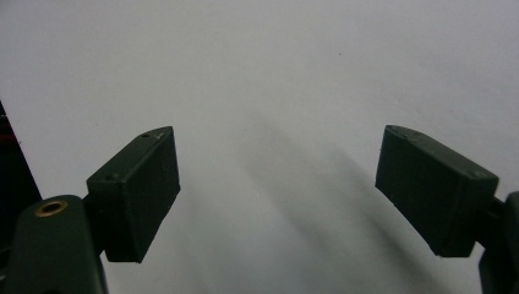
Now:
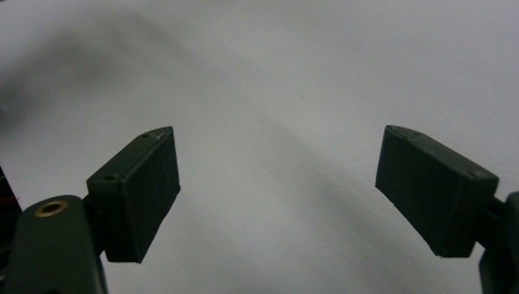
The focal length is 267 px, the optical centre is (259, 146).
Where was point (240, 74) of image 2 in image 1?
[268, 24]
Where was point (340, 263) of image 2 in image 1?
[371, 247]
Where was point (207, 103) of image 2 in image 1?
[228, 55]
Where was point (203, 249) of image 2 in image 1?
[214, 215]
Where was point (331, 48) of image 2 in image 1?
[379, 0]
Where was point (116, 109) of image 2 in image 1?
[127, 56]
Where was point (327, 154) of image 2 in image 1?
[364, 123]
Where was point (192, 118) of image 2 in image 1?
[211, 71]
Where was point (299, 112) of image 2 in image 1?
[335, 72]
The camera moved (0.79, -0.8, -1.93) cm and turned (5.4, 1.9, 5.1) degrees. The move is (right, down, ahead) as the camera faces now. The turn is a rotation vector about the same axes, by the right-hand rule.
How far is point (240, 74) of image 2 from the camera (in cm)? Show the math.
Match in image 1: (268, 24)
Lens distortion: small
Without the rotation = (268, 24) rotated by (-5.4, -1.9, -5.1) degrees = (250, 53)
Disparity in y = 53 - 74 = -21 px
Pixels from centre = 53 - 146 = -93 px
Depth = (focal length × move down - pixels from centre × move ahead) / disparity = (267 × (-0.8) - (-93) × (-1.93)) / (-21) = (-213.6 - 179.49) / (-21) = -393.09 / (-21) = 18.7 cm
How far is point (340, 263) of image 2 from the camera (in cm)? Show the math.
Match in image 1: (371, 247)
Lens distortion: small
Without the rotation = (371, 247) rotated by (-5.4, -1.9, -5.1) degrees = (375, 265)
Disparity in x = 375 - 340 = 35 px
Pixels from centre = 375 - 259 = 116 px
Depth = (focal length × move right - pixels from centre × move ahead) / disparity = (267 × 0.79 - 116 × (-1.93)) / 35 = (210.93 - (-223.88)) / 35 = 434.81 / 35 = 12.4 cm
